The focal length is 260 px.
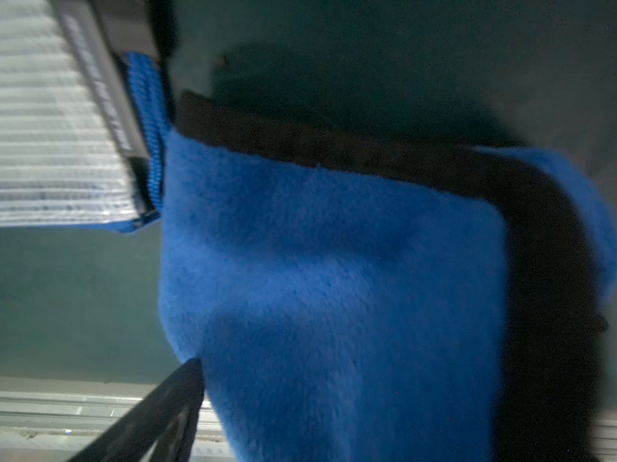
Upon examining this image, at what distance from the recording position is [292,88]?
0.252 ft

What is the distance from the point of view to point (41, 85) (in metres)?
0.074

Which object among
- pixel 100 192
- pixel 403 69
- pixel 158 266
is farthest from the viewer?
pixel 158 266

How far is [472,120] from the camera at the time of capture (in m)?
0.078

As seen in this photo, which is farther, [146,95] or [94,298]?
[94,298]

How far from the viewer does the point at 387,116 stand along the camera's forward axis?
7.9cm

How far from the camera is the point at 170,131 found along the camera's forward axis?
0.080 m

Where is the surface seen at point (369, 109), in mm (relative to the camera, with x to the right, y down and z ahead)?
(19, -35, 78)

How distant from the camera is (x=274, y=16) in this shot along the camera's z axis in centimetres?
6.8

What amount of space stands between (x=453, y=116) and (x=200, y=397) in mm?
118

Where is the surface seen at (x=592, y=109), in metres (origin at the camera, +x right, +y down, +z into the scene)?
(0.087, -0.035, 0.074)

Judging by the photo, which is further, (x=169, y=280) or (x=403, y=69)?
(x=169, y=280)

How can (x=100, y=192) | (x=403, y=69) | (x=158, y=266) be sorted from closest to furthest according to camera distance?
(x=403, y=69) → (x=100, y=192) → (x=158, y=266)

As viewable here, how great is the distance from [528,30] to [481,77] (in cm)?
1.3

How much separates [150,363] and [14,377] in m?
0.110

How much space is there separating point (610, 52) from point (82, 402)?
0.353 metres

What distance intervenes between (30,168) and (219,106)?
0.221 ft

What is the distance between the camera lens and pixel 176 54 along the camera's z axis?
0.073m

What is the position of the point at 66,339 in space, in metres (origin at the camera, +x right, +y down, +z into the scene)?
(-0.150, 0.063, 0.169)

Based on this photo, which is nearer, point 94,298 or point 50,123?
point 50,123

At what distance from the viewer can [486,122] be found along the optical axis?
78mm

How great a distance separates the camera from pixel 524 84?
71mm

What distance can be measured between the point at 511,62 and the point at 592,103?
0.031 meters
